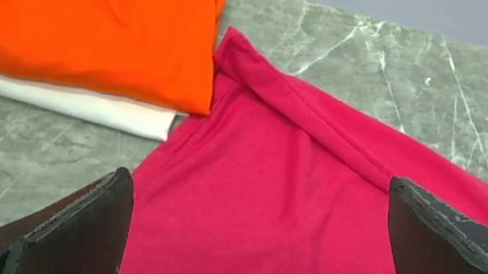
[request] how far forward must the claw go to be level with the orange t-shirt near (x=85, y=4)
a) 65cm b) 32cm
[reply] b
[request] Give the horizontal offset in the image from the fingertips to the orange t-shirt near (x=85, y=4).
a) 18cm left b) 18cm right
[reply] a
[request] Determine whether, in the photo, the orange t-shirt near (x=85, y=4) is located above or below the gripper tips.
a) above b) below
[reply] a
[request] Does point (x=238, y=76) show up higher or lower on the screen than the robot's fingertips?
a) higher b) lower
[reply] a
